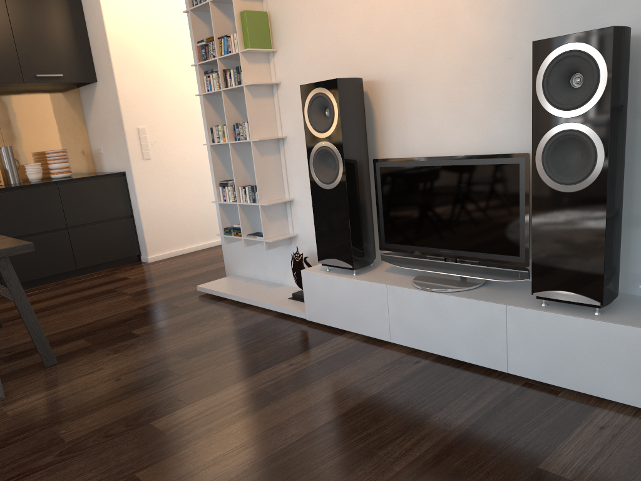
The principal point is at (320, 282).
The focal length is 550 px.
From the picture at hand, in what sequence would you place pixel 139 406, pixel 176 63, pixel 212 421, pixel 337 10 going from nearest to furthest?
pixel 212 421, pixel 139 406, pixel 337 10, pixel 176 63

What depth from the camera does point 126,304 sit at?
4074 mm

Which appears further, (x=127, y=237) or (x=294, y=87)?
(x=127, y=237)

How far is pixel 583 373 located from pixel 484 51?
1.43 m

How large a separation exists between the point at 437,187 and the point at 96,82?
13.3 ft

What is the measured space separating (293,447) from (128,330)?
1879mm

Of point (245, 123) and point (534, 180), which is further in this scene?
point (245, 123)

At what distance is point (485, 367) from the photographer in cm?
249

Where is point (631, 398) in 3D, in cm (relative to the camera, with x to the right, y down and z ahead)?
(113, 42, 202)

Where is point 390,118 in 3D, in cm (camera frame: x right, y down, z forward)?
(37, -86, 291)

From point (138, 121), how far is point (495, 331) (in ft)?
13.5

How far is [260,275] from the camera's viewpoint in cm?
414

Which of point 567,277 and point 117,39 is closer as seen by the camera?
point 567,277

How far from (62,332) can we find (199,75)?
1.90 metres

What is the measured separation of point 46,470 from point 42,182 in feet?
11.4

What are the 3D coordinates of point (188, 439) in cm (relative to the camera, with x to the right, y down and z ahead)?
(-51, 61, 215)

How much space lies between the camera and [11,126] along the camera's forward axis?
521 cm

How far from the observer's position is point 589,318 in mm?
2063

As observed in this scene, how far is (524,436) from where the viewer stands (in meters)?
1.94

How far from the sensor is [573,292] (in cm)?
210

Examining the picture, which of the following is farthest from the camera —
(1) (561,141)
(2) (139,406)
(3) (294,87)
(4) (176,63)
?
(4) (176,63)

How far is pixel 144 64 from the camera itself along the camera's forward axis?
5156 millimetres

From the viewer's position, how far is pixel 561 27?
7.20 ft
